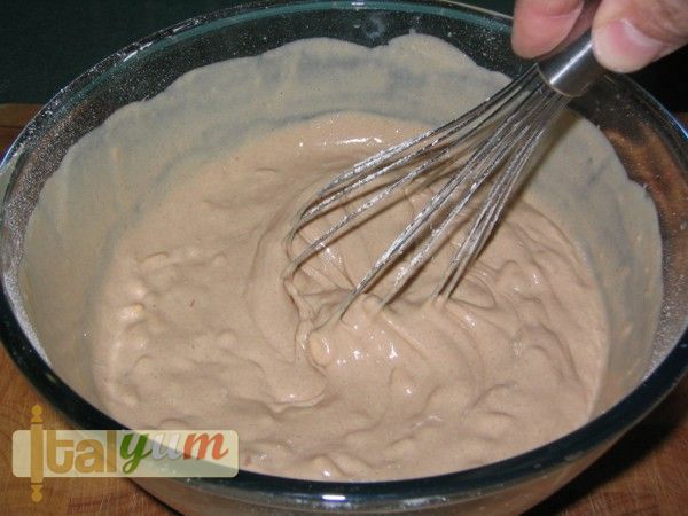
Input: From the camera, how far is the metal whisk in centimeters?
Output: around 41.1 cm
